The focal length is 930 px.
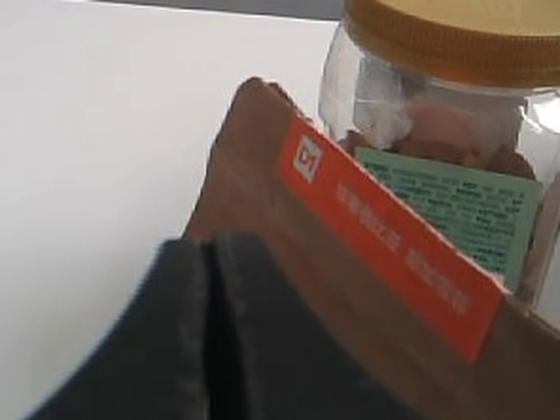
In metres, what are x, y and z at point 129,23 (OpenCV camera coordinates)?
(-0.103, -0.128, 0.627)

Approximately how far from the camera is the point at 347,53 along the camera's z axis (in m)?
0.325

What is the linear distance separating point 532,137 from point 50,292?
0.216m

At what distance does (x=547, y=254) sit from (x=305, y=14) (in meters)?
0.509

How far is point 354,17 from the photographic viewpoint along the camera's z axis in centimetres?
31.4

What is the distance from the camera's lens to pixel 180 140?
51.4 cm

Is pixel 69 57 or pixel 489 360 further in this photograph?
pixel 69 57

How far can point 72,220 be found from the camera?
1.473 feet

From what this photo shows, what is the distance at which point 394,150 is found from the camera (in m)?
0.322

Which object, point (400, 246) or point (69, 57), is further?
point (69, 57)

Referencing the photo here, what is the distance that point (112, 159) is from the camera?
0.494 meters

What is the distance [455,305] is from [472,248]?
89mm

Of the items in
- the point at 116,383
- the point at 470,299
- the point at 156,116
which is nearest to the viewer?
the point at 116,383

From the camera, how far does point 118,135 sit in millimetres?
513

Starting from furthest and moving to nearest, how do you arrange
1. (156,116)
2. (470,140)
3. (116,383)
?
(156,116), (470,140), (116,383)

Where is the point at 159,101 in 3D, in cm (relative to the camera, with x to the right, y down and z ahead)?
(-7.1, -6.4, 54.6)

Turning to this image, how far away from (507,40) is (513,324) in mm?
89

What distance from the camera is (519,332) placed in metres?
0.245

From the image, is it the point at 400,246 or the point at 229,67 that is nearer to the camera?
the point at 400,246

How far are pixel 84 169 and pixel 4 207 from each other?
0.049 meters

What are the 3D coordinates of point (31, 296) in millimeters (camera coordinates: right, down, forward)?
(-108, 37, 406)

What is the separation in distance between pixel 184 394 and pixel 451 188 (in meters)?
0.253

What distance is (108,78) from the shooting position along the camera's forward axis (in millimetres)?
564
